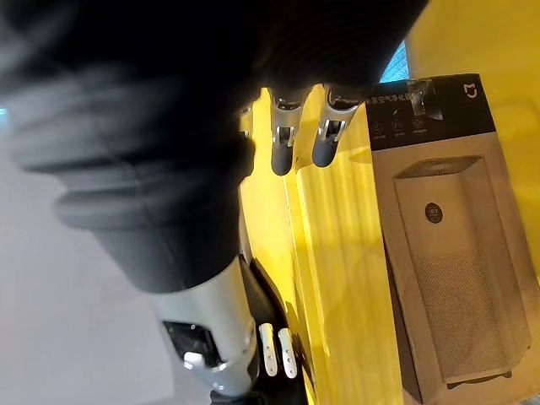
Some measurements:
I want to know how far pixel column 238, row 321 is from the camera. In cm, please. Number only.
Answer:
11.1
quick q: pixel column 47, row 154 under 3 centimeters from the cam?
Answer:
nope
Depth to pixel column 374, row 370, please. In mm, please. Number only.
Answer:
171
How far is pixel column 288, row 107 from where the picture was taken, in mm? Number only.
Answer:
130
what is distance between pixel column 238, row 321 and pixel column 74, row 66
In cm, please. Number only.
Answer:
10.2
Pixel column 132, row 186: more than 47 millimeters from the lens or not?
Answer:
yep
